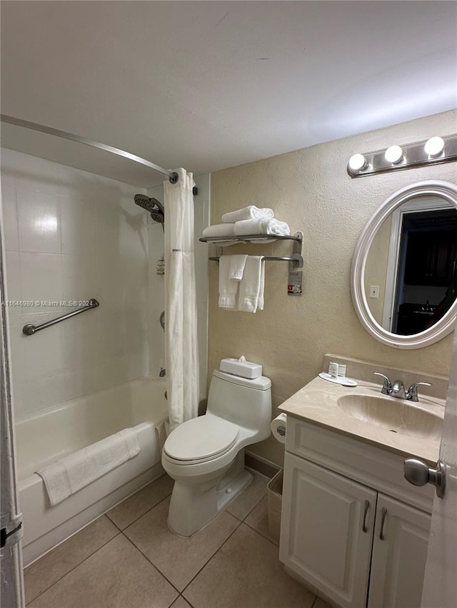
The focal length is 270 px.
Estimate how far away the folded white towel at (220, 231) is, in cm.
166.4
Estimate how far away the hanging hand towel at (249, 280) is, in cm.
164.2
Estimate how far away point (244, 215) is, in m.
1.573
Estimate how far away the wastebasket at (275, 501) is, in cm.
145.8
